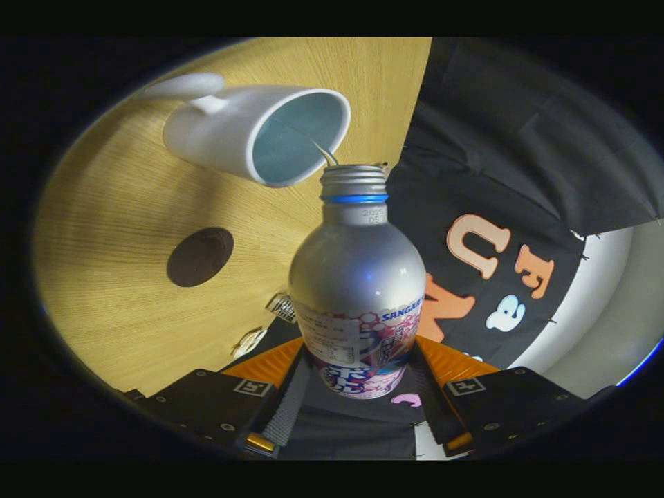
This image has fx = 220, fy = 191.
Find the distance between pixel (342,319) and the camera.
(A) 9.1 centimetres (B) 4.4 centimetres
(A)
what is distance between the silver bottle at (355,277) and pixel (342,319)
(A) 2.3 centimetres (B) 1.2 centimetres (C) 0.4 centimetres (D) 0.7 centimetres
(A)
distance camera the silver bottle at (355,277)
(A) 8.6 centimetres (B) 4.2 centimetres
(A)
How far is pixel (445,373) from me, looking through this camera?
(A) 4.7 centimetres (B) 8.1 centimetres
(B)
